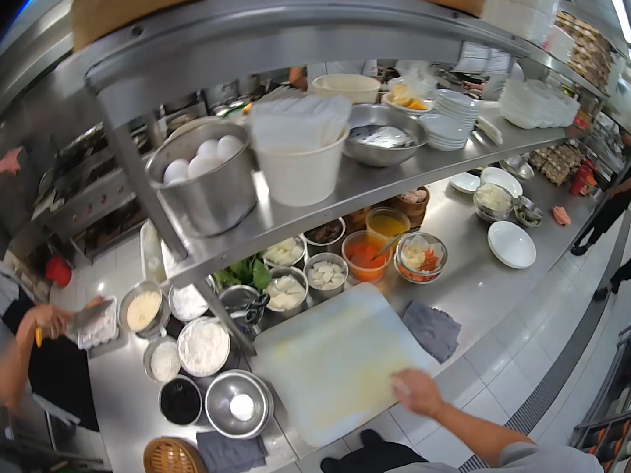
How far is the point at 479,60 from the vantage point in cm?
29.4

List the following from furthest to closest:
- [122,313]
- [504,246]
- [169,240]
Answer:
[504,246]
[122,313]
[169,240]

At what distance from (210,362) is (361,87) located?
74.0 centimetres

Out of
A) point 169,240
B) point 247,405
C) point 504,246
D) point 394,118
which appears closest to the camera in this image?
point 169,240

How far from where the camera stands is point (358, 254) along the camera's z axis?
0.834 meters

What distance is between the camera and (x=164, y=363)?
1.902 feet

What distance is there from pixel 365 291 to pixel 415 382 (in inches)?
12.73

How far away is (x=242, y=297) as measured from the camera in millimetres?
725

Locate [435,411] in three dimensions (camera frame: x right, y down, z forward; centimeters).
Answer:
(24.4, 36.9, 43.8)

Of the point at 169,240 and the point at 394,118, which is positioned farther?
the point at 394,118

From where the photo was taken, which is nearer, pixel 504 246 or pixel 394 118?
pixel 394 118

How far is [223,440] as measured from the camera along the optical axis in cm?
49.4

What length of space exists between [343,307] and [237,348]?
1.059 feet

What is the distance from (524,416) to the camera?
99.7cm

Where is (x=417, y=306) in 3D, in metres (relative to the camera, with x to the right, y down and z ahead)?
(0.298, 0.204, 0.730)

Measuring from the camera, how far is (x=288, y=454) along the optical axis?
50.1 centimetres

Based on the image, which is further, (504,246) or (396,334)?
(504,246)

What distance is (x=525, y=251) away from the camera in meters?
0.773

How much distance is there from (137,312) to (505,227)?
1284 millimetres

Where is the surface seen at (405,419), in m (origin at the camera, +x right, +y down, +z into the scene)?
(0.461, 0.981, 1.146)

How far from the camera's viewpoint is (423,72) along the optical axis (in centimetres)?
48.8

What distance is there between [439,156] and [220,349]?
2.359ft

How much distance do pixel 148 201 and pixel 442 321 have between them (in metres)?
0.769
